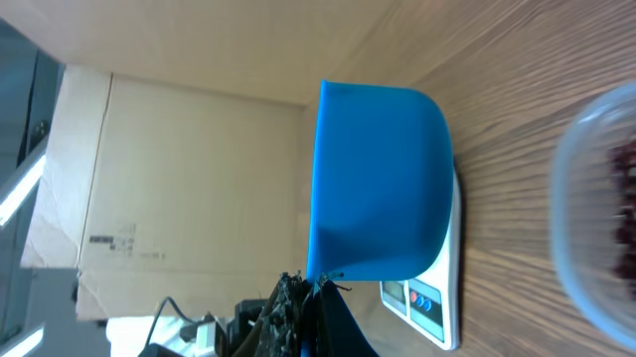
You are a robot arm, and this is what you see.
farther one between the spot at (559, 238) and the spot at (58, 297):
The spot at (58, 297)
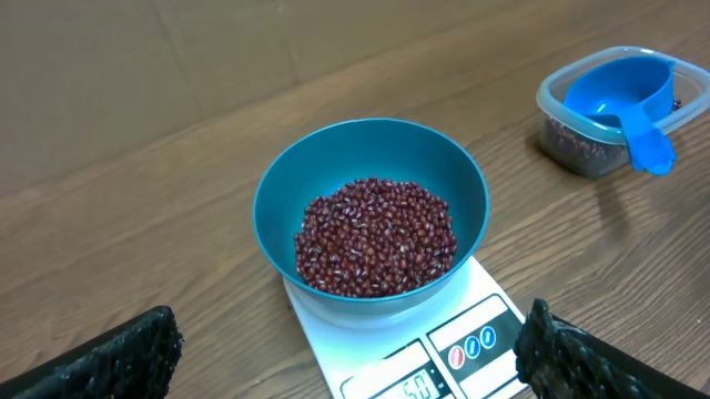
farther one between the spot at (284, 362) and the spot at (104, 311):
The spot at (104, 311)
